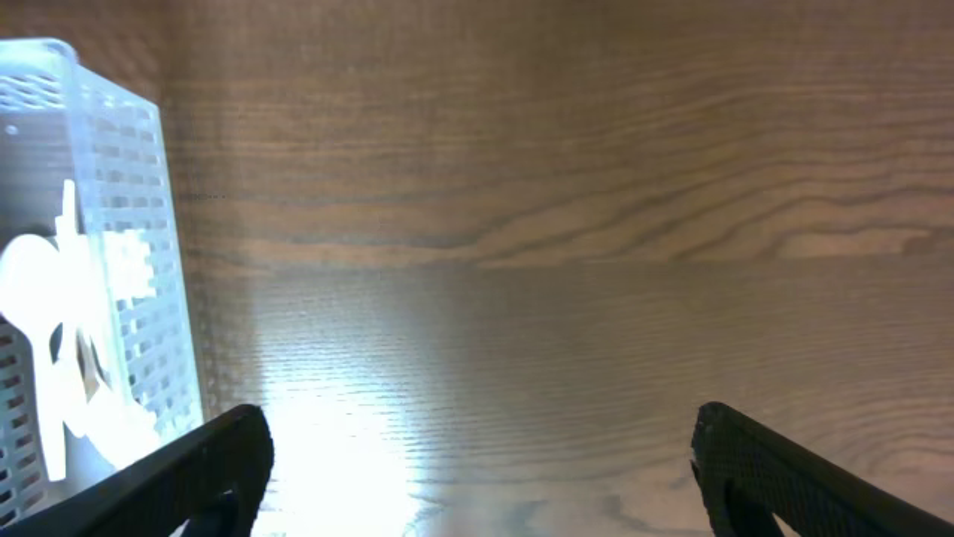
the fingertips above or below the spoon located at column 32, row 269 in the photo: below
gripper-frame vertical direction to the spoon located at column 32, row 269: down
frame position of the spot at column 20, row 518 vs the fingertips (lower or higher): lower
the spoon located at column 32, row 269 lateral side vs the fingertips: left
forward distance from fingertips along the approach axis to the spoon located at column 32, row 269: 8 in
